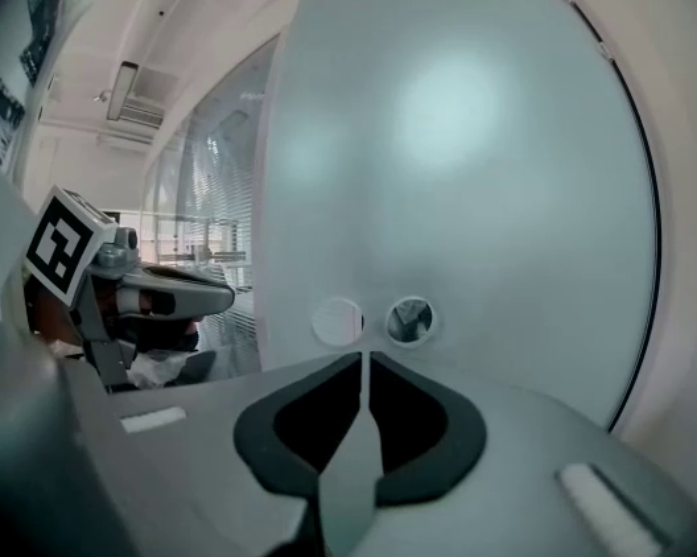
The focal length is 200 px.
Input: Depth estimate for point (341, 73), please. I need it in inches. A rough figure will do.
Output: 19 inches
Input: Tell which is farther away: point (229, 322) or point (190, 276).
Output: point (229, 322)
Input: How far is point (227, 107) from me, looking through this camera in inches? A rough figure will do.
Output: 33 inches
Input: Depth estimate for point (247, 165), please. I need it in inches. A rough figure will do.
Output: 30 inches
